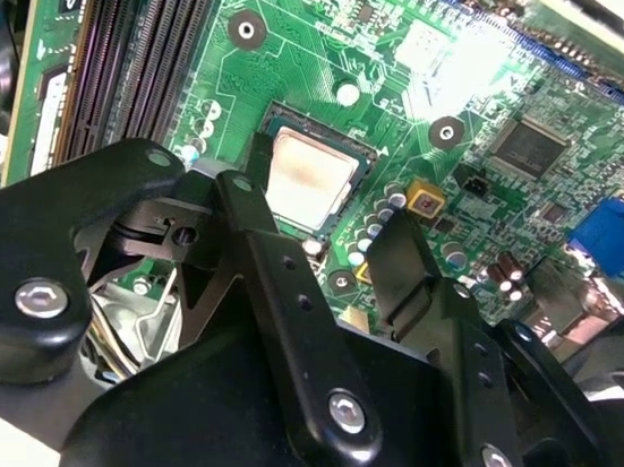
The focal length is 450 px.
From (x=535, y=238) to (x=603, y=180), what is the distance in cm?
3.1

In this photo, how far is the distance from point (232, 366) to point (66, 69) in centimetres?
11.1

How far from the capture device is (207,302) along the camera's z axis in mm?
101

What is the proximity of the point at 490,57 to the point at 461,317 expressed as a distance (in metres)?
0.085

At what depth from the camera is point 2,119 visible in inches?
5.31

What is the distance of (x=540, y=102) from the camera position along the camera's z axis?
5.90 inches

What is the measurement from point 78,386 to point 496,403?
72mm

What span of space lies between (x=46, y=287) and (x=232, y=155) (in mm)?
107

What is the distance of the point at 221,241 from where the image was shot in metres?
0.103

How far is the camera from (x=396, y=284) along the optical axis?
142mm

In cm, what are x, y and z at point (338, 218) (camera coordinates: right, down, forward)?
(1.0, -0.6, 17.4)

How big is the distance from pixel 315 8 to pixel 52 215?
100mm

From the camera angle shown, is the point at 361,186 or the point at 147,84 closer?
the point at 147,84

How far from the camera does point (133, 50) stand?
14.1 centimetres

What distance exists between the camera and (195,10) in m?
0.134

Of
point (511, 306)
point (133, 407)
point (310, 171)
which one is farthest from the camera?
point (511, 306)

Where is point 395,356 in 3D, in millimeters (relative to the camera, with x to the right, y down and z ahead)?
(17, 25, 91)

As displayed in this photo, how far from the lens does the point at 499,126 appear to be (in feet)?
0.508

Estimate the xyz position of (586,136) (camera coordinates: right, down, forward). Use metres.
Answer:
(0.095, -0.034, 0.156)

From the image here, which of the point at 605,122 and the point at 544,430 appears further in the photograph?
the point at 605,122

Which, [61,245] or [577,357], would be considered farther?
[577,357]

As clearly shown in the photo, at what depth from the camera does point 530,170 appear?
162 millimetres

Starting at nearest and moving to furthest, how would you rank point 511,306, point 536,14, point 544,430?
point 536,14 → point 544,430 → point 511,306
